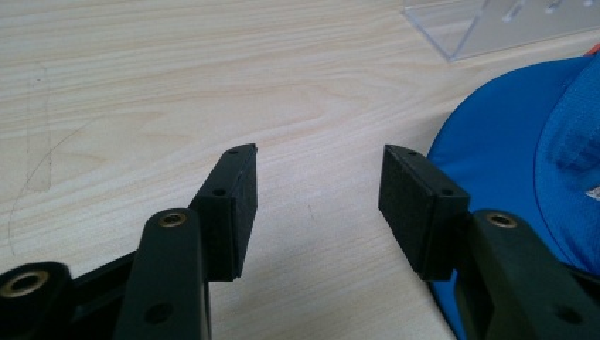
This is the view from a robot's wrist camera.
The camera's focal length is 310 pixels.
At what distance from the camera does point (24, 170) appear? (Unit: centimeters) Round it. Around 14 cm.
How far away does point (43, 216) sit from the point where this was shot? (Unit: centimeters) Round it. The camera is 13 cm from point (43, 216).
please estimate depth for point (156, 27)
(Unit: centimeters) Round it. 21 cm from the camera.
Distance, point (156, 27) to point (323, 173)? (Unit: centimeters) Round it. Around 16 cm, point to point.
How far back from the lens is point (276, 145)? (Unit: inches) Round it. Looks like 7 in.
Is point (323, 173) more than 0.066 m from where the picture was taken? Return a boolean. True
